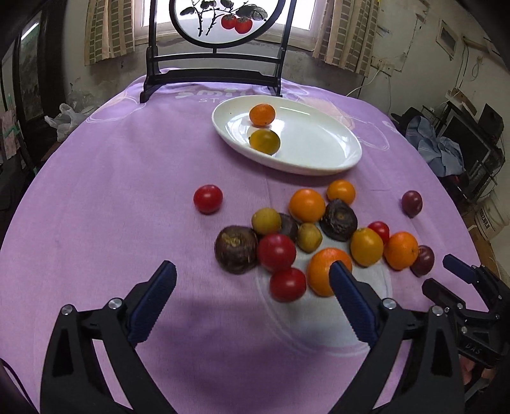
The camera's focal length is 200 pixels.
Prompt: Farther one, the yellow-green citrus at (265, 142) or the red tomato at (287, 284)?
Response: the yellow-green citrus

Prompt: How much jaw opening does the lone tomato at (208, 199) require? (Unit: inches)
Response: ~1.2 in

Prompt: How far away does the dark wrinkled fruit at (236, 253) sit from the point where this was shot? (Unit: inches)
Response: ~6.2 in

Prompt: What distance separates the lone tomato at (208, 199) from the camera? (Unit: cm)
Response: ~19.2 cm

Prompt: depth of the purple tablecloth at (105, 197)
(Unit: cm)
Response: ~19.3 cm

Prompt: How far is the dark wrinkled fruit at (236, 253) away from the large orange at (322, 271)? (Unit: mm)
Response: ~73 mm

